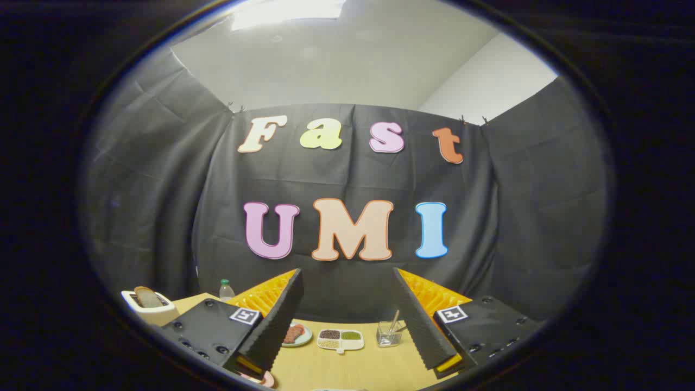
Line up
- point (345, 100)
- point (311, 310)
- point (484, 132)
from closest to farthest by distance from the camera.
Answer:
1. point (311, 310)
2. point (484, 132)
3. point (345, 100)

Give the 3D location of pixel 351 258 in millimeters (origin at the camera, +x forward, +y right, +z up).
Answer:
(738, -2, -277)

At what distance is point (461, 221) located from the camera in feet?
2.56

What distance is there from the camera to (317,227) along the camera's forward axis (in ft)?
2.54

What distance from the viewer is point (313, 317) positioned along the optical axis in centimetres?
65.9

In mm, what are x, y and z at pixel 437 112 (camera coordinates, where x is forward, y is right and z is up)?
(1635, 991, 1191)

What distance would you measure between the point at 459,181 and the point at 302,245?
88.6 cm

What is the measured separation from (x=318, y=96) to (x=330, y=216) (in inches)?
76.74

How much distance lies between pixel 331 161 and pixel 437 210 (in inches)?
23.33

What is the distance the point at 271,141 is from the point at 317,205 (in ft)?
1.75

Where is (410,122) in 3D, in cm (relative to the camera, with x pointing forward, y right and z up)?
(93.9, 35.6, 55.8)

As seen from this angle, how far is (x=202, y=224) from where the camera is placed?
2.369 ft

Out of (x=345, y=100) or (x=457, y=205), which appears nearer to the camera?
(x=457, y=205)

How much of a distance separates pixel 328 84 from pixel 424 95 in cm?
122.7

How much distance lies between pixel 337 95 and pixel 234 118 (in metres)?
1.40

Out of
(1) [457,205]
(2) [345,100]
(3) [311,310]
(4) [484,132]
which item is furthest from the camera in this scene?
(2) [345,100]

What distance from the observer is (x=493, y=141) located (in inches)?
32.82

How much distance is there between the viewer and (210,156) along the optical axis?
0.84 metres

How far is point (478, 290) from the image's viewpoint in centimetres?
67.9

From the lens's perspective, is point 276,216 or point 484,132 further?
point 484,132

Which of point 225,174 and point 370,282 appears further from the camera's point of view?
point 225,174

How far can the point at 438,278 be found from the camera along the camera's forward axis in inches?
27.70

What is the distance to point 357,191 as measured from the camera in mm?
819
